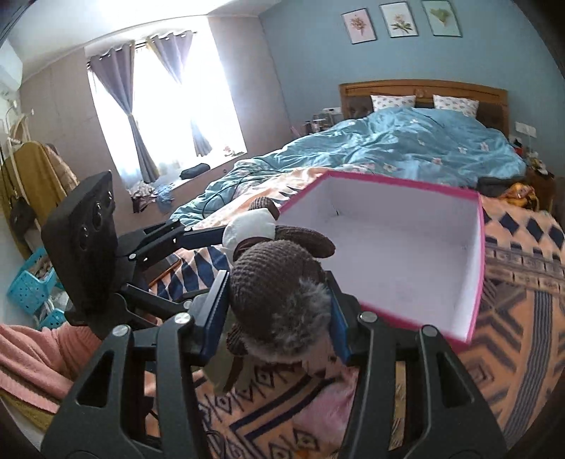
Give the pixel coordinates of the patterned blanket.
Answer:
(512, 282)

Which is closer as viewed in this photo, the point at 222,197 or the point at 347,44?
the point at 222,197

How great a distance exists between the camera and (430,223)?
30.0cm

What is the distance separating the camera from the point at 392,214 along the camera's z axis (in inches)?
13.97

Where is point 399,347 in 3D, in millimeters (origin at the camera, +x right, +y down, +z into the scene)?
(47, 47, 61)

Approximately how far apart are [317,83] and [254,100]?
78.9 cm

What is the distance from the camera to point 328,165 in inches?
40.82

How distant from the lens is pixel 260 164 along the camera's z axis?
127.7 cm

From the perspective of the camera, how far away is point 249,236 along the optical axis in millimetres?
144

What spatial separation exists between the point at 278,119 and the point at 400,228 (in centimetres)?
265.0

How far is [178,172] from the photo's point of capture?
2303 mm

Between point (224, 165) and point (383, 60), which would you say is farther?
point (224, 165)

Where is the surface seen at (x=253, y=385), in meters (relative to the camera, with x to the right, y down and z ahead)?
(-0.026, 0.205, 0.216)

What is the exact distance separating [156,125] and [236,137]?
3.164 feet

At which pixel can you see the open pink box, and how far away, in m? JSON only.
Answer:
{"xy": [406, 247], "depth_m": 0.320}

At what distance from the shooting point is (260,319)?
98mm

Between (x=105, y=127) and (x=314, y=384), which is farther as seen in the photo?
(x=105, y=127)

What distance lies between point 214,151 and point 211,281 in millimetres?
2335

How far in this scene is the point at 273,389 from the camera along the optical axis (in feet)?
0.68
